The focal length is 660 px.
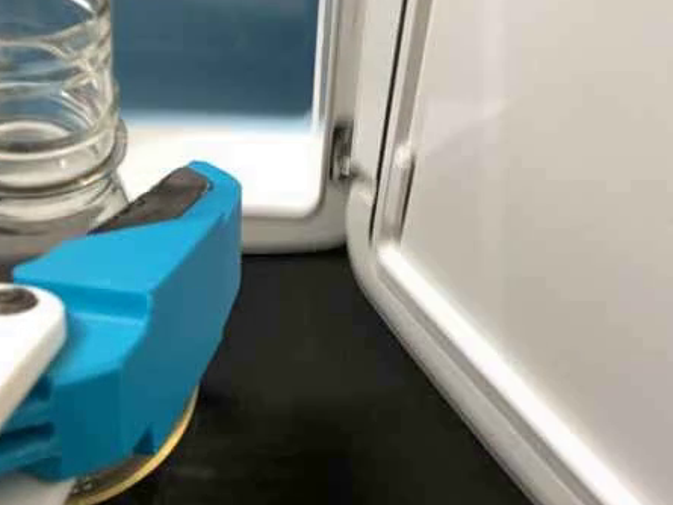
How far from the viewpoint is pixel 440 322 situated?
27.8cm

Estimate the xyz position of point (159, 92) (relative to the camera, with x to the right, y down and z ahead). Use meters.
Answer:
(-0.122, -0.109, 0.459)

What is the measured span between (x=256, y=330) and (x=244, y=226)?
6.6 cm

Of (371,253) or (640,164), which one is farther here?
(371,253)

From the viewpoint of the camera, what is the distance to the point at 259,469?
25.0 cm

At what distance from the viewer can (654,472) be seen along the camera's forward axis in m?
0.194

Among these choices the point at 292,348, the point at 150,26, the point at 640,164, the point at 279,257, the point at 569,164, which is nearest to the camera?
the point at 640,164

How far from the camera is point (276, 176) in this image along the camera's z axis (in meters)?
0.373

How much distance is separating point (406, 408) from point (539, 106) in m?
0.137

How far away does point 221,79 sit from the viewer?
18.57 inches

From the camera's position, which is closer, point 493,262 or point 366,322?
point 493,262

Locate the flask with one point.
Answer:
(3, 62)

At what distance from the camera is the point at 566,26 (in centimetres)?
19.7

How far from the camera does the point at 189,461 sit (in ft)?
0.821

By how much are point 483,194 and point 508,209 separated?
0.014m

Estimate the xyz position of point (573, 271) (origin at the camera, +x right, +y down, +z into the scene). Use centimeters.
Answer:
(7.5, 0.6, 21.0)

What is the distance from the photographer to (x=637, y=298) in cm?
18.9

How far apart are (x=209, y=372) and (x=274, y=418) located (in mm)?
39
